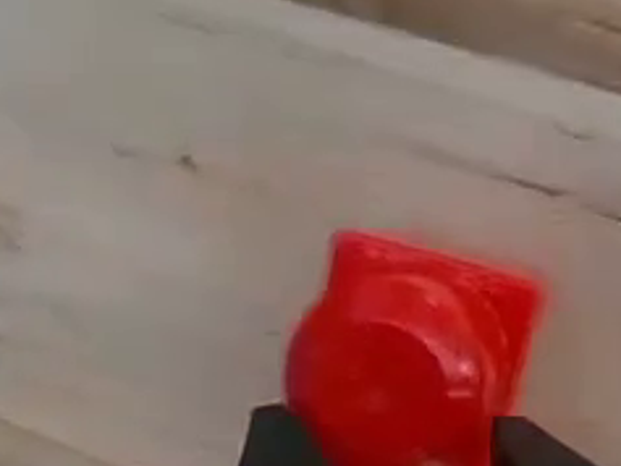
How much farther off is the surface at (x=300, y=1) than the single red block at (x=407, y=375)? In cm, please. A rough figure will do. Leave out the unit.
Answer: 4
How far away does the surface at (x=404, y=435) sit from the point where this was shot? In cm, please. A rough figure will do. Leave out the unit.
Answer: 10
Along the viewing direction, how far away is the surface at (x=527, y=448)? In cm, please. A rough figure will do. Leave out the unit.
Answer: 9
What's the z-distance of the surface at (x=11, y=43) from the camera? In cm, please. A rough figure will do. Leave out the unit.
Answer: 16
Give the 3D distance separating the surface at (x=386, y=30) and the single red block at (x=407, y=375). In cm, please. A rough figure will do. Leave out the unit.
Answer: 6
